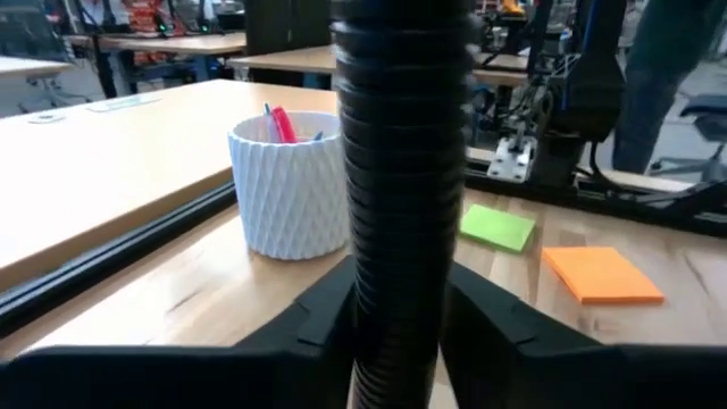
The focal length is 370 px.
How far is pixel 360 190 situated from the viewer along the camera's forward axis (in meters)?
0.063

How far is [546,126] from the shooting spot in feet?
1.470

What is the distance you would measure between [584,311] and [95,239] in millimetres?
528

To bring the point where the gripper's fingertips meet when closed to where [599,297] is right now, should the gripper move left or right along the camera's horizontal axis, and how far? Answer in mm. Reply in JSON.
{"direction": "right", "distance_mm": 189}

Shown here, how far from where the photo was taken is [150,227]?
0.375 meters

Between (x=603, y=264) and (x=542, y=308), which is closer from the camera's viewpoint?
(x=542, y=308)

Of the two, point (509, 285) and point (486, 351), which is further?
point (509, 285)

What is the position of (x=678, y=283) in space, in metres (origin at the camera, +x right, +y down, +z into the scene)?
(0.289, 0.070, 0.336)

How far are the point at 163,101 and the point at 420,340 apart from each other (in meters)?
1.157

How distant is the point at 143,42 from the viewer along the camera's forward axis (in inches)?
92.83

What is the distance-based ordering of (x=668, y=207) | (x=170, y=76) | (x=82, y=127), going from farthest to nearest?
(x=170, y=76) > (x=82, y=127) > (x=668, y=207)

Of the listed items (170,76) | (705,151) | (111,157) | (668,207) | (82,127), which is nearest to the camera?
(668,207)

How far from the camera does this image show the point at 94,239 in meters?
0.439

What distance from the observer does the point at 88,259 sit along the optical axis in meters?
0.324

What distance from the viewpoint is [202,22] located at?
3.210 metres

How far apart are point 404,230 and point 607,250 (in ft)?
1.294

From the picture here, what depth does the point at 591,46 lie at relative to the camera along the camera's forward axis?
0.402 metres

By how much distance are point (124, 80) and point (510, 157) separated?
10.147 ft

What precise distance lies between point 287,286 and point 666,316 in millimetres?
318

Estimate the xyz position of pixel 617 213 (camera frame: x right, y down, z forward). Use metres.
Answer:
(0.304, 0.007, 0.440)

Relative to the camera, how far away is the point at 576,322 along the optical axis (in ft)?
0.962

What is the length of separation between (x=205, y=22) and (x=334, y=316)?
381.9cm

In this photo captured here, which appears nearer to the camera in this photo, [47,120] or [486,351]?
[486,351]

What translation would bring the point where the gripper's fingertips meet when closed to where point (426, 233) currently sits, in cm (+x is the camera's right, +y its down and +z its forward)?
(0.0, -1.5, -4.6)

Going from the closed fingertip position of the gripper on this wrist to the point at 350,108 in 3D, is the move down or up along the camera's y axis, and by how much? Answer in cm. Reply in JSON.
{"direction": "up", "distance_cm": 3.5}

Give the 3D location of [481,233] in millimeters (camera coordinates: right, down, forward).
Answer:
(125, 28, 400)

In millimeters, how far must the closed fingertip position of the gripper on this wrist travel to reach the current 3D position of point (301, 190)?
218
